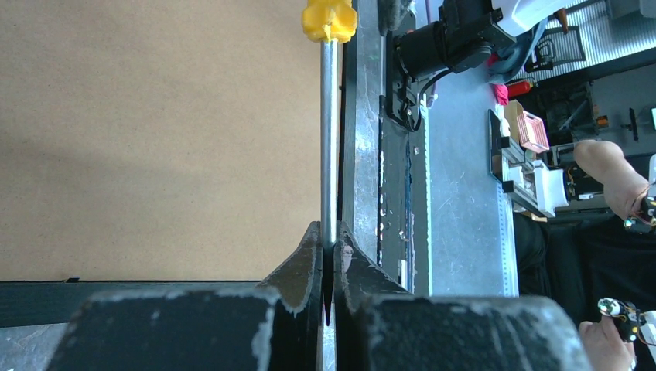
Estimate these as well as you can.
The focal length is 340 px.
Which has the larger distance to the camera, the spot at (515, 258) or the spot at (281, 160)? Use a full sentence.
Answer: When the spot at (515, 258) and the spot at (281, 160) are compared by camera distance, the farther is the spot at (515, 258).
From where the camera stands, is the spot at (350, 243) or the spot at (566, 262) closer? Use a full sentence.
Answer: Of the spot at (566, 262) and the spot at (350, 243), the one nearer the lens is the spot at (350, 243).
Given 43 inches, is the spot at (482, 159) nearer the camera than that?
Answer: yes
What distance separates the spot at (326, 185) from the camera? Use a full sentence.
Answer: The scene depth at the spot at (326, 185) is 4.5 inches.
